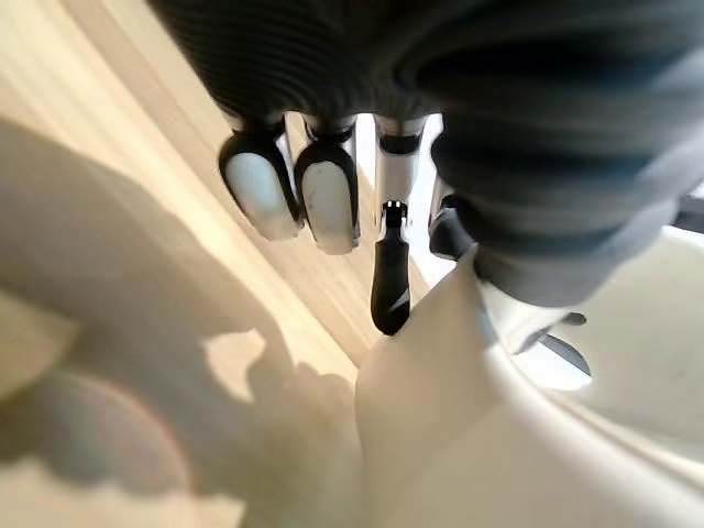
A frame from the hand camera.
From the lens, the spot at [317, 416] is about fourteen centimetres away.
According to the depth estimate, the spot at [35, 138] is nine centimetres from the camera.
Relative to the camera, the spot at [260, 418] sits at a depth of twelve centimetres.
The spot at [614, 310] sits twenty-one centimetres from the camera.
